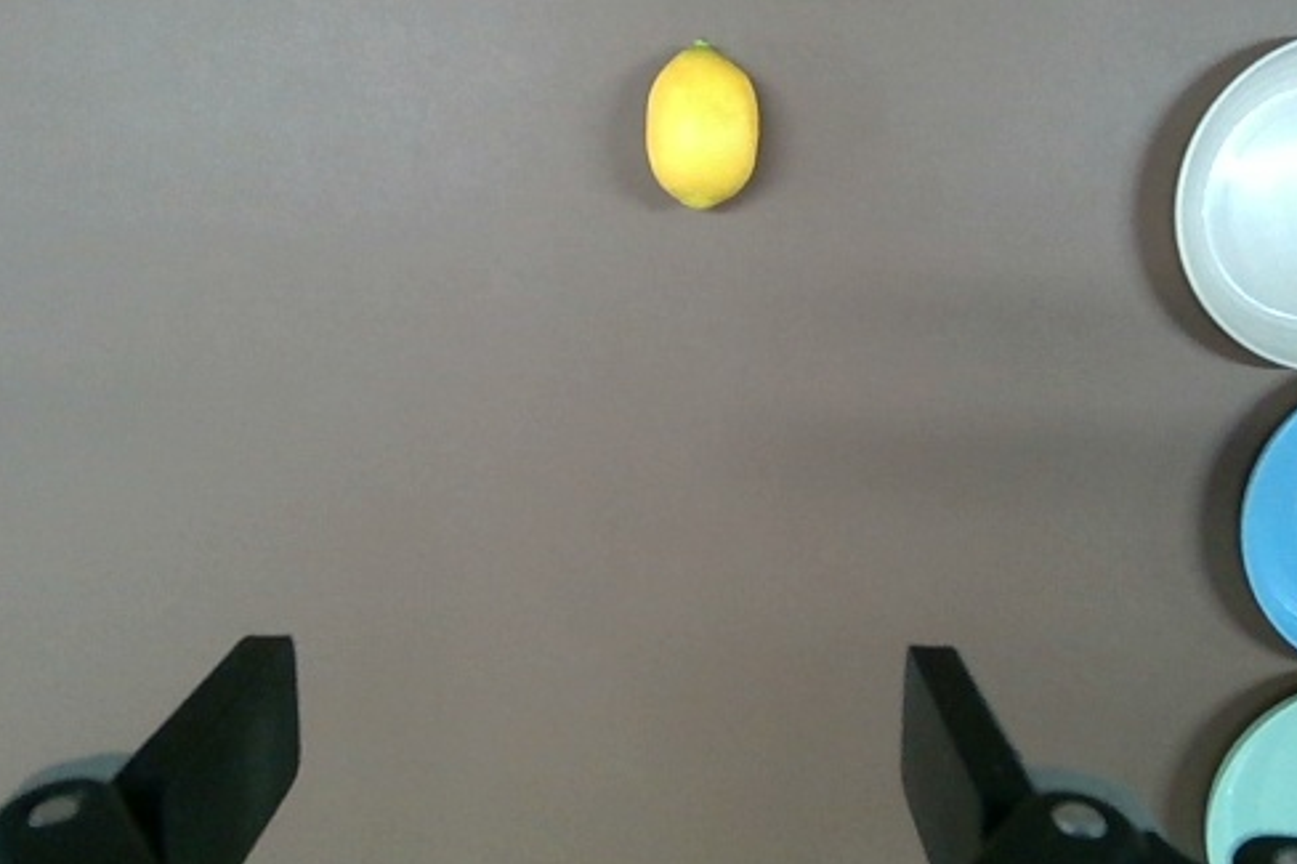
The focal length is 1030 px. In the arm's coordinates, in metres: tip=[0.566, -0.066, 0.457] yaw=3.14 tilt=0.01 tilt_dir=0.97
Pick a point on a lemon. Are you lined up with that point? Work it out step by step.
Lemon: pixel (702, 107)
Spot straight below the gripper: (654, 339)
Gap right in the image ≈ 0.030 m
Gap up in the image ≈ 0.131 m
Image right, in the arm's axes = (cos(yaw), sin(yaw)) = (cos(3.14), sin(3.14)) = (-1.000, 0.002)
Image up, in the arm's axes = (-sin(yaw), cos(yaw)) = (-0.002, -1.000)
Move = gap right · image right + gap up · image up = 0.030 · (-1.000, 0.002) + 0.131 · (-0.002, -1.000) = (-0.030, -0.131) m
Target = tip + move = (0.566, -0.066) + (-0.030, -0.131) = (0.536, -0.197) m
Distance to move = √((-0.030)² + (-0.131)²) = 0.134 m
Lined up (within 0.02 m)? 0.134 ≥ 0.02, so no
